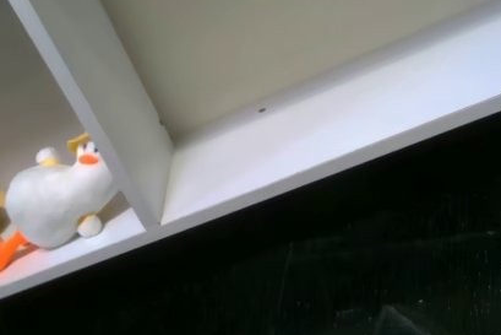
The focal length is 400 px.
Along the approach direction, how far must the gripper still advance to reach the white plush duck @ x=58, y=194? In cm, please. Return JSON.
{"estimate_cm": 22.3}
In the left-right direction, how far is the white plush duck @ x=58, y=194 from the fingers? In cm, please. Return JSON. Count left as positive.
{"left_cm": 12.2}
